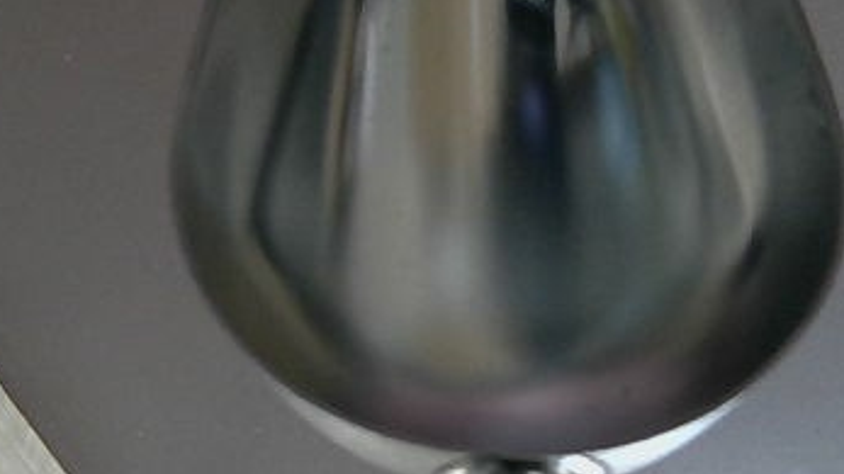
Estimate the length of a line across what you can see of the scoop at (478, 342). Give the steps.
Actual size ≈ 5.7 cm
Endpoints: (244, 342), (784, 342)
Apparent size = 784 - 244 = 540 px
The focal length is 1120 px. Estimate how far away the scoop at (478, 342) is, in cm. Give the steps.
Distance from the camera = focal length · actual size / apparent size = 1120 · 5.7 / 540 = 11.8 cm
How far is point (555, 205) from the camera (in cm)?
11.0
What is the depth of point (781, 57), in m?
0.123
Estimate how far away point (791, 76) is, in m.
0.123
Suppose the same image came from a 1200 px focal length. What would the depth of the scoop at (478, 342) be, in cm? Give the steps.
Distance from the camera = focal length · actual size / apparent size = 1200 · 5.7 / 540 = 12.7 cm
